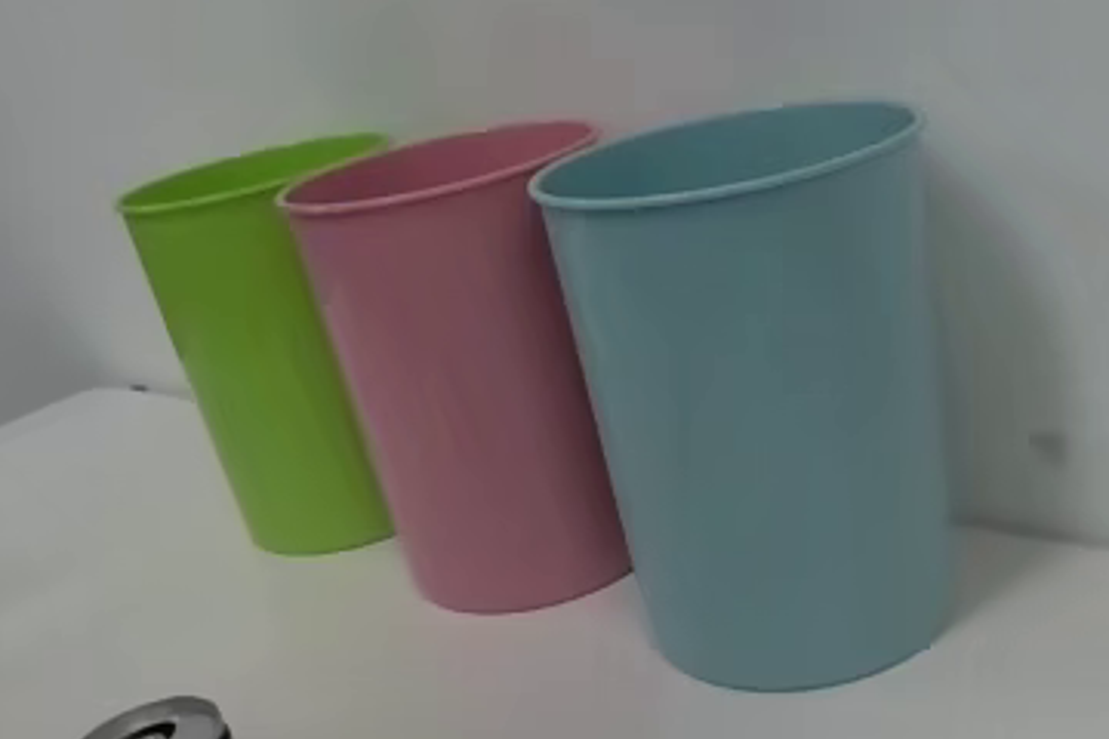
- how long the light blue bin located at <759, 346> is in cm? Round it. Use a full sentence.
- A ruler laid along the light blue bin located at <759, 346> would read about 26 cm.
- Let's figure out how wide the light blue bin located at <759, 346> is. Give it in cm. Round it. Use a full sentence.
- The true width of the light blue bin located at <759, 346> is 14 cm.
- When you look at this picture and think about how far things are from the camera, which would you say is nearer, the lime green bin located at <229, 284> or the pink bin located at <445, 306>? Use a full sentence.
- Comparing how far the lime green bin located at <229, 284> and the pink bin located at <445, 306> are from the camera, the nearer is the pink bin.
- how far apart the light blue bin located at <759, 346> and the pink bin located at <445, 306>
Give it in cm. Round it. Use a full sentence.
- The segment joining the light blue bin located at <759, 346> and the pink bin located at <445, 306> has a length of 17 cm.
